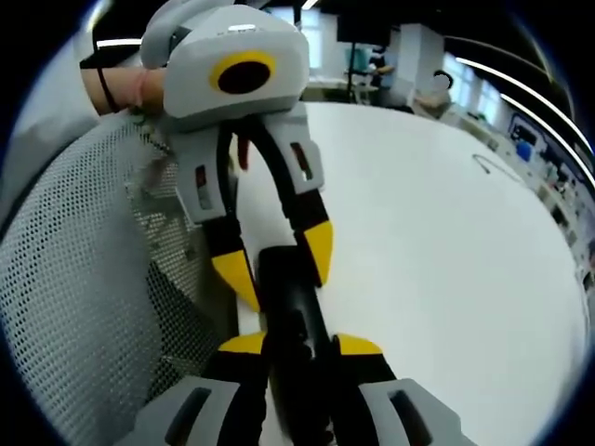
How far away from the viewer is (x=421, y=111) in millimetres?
1416

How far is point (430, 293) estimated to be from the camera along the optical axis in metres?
0.142

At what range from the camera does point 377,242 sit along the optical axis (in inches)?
7.08

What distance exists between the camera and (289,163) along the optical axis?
0.114 m

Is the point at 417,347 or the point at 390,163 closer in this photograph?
the point at 417,347

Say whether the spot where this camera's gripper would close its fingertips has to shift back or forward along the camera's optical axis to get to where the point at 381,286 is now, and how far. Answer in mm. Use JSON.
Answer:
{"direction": "forward", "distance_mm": 22}

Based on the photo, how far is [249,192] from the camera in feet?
0.750

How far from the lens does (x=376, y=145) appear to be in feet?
1.104

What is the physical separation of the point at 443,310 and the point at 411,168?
0.247 m

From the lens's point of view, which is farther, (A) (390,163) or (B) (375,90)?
(B) (375,90)

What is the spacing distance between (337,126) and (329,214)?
0.310 meters

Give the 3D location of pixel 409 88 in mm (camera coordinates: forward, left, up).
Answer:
(1933, -1655, 2222)

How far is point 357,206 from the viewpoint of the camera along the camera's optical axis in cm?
21.3

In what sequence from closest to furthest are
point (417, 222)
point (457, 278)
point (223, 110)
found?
point (223, 110)
point (457, 278)
point (417, 222)

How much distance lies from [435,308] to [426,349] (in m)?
0.039

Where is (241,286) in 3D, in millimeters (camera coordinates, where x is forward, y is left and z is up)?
(120, 36, -31)

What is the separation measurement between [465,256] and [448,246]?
0.027 meters

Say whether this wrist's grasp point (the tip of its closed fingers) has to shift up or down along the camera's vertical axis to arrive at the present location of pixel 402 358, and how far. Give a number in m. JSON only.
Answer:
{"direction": "down", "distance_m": 0.032}

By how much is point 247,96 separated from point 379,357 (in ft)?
0.454

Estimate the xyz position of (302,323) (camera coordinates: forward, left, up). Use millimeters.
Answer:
(114, -3, -53)

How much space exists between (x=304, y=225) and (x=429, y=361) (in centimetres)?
14.2

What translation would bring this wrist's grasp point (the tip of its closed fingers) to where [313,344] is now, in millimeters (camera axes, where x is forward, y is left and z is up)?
(-28, 2, -4)

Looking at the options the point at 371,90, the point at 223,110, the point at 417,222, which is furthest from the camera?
the point at 371,90

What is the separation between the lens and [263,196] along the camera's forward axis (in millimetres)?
224

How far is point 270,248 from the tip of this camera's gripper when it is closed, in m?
0.063

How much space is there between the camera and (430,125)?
555 millimetres

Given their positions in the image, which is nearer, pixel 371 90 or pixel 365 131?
pixel 365 131
